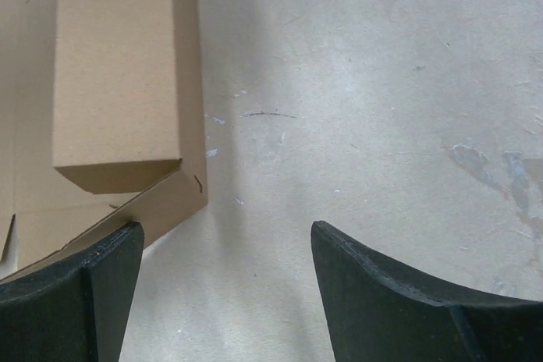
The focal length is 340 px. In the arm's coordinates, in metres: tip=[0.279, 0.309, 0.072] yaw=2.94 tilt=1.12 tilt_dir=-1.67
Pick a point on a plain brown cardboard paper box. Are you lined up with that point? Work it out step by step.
Plain brown cardboard paper box: at (12, 190)
Going straight down, the gripper lands at: (247, 238)
Error right in the picture ≈ -0.173 m
Error up in the picture ≈ 0.037 m
Picture right, in the arm's axes = (cos(yaw), sin(yaw)) = (cos(2.94), sin(2.94)) = (-0.980, 0.200)
Picture up, in the arm's axes = (-sin(yaw), cos(yaw)) = (-0.200, -0.980)
Move = error right × picture right + error up × picture up = -0.173 × (-0.980, 0.200) + 0.037 × (-0.200, -0.980) = (0.162, -0.071) m
New position = tip + move = (0.279, 0.309) + (0.162, -0.071) = (0.441, 0.238) m
Distance to move = √(0.162² + (-0.071)²) = 0.177 m
Lined up (within 0.02 m)? 0.177 ≥ 0.02, so no
